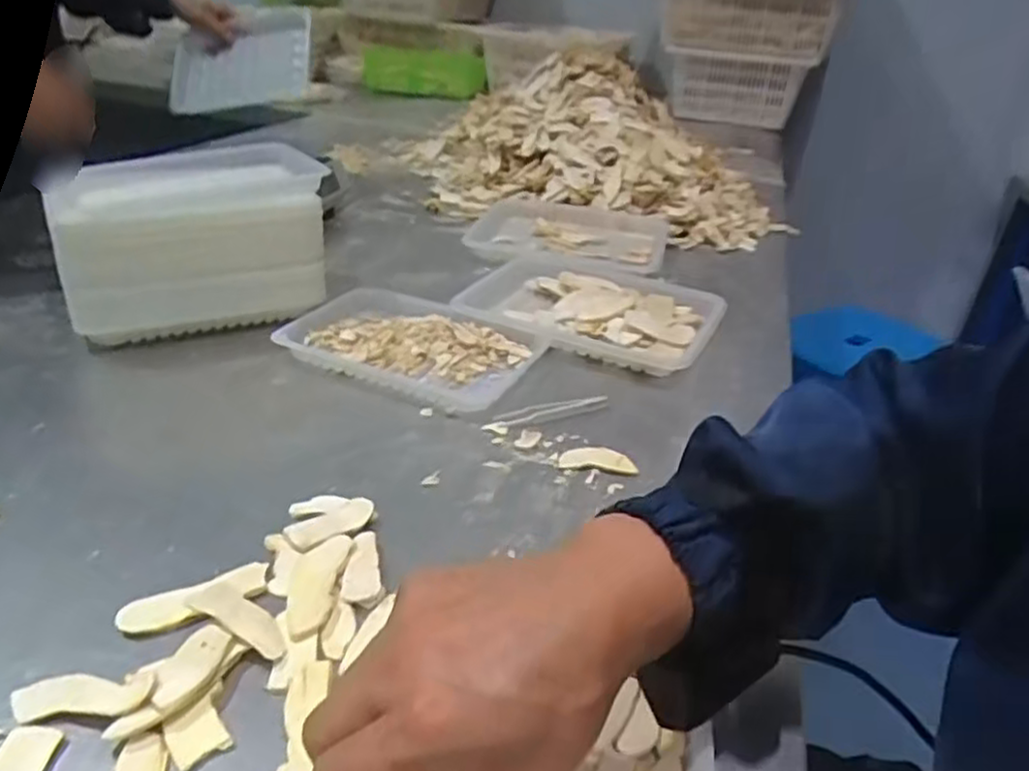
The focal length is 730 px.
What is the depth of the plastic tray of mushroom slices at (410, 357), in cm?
72.1
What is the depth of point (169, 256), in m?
0.697
